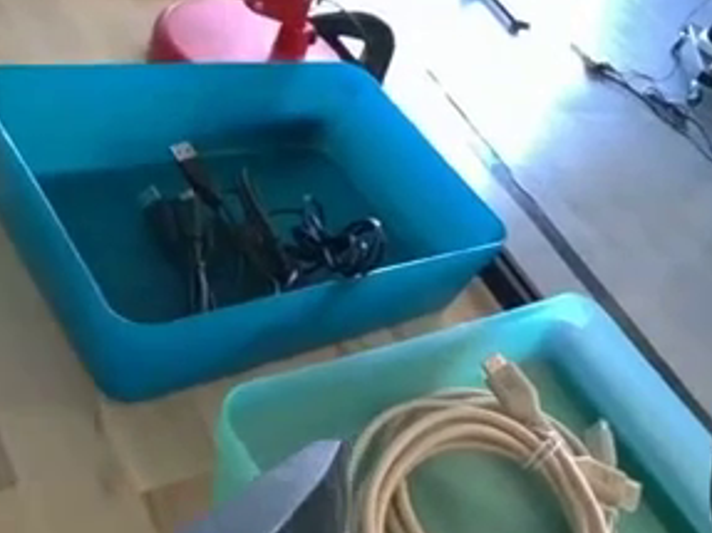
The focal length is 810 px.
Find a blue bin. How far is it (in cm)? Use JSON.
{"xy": [68, 259], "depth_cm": 36.1}
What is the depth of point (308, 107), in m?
0.57
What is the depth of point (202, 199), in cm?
46.6
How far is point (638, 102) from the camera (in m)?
3.28
